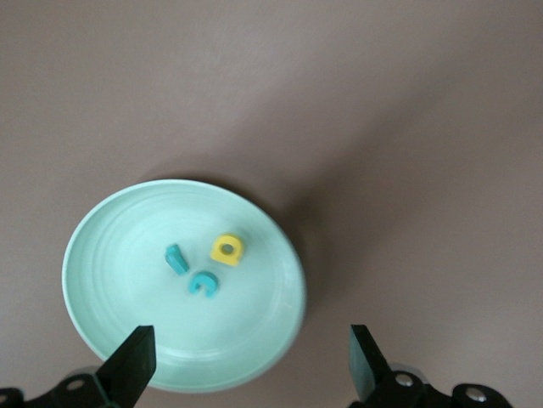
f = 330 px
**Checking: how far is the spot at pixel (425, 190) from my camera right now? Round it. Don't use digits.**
Twenty-seven centimetres

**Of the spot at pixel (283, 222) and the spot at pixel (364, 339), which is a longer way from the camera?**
The spot at pixel (283, 222)

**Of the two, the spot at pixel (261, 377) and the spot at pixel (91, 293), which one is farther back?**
The spot at pixel (261, 377)

